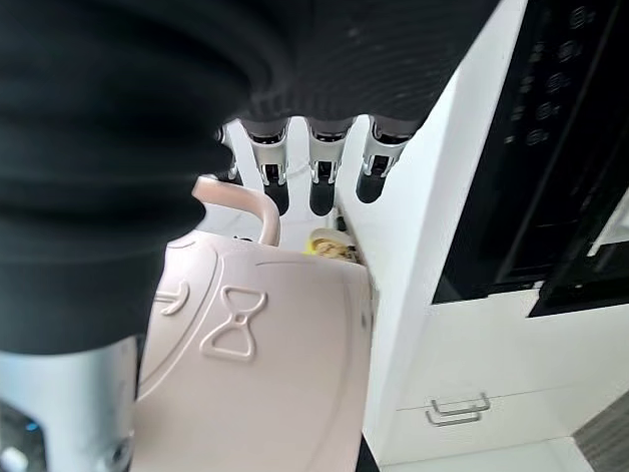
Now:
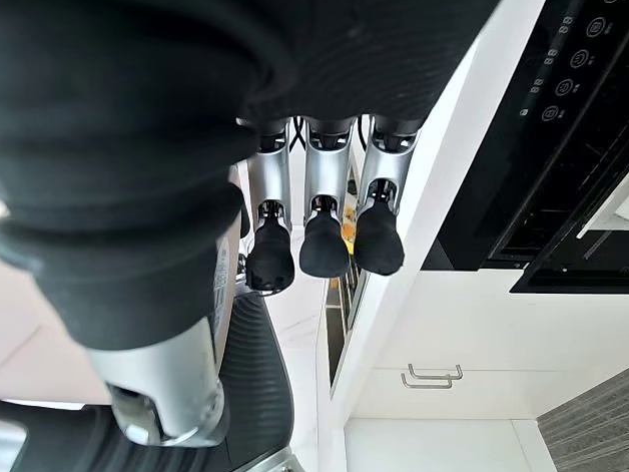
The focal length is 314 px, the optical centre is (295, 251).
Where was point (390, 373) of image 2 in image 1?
[414, 413]
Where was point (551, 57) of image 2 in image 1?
[527, 85]
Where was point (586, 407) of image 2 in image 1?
[620, 415]
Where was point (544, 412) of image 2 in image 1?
[578, 427]
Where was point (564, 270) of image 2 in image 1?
[578, 286]
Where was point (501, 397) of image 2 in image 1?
[533, 419]
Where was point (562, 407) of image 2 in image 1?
[596, 418]
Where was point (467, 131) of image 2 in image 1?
[455, 165]
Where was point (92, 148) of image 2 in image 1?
on the gripper
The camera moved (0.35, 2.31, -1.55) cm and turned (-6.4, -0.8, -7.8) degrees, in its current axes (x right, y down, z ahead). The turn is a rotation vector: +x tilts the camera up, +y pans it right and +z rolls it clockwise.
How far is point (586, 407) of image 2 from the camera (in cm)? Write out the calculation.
Same point in image 1: (620, 415)
Lens distortion: too large to triangulate
Depth ~ 92.5 cm
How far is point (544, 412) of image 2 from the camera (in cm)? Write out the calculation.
Same point in image 1: (578, 427)
Lens distortion: small
Corrected for the turn = (578, 427) rotated by (6.4, 0.8, 7.8) degrees = (546, 420)
Shift in y = 420 - 412 = 8 px, too small to triangulate
Depth ~ 107.4 cm
